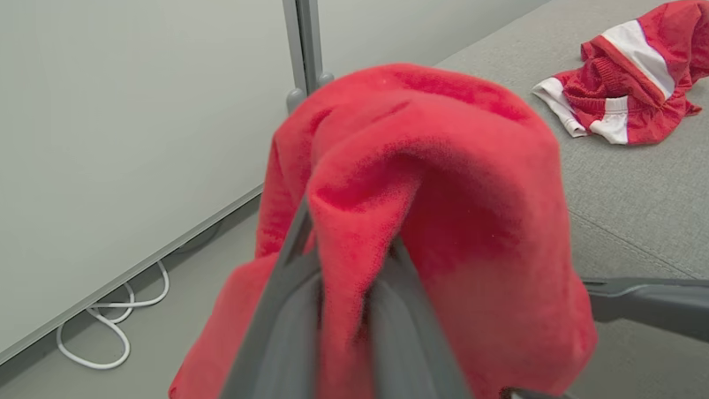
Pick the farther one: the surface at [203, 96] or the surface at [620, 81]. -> the surface at [203, 96]
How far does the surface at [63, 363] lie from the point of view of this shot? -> 685 mm
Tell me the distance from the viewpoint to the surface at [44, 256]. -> 596 mm
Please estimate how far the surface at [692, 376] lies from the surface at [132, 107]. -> 690 mm
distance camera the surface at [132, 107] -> 585 mm
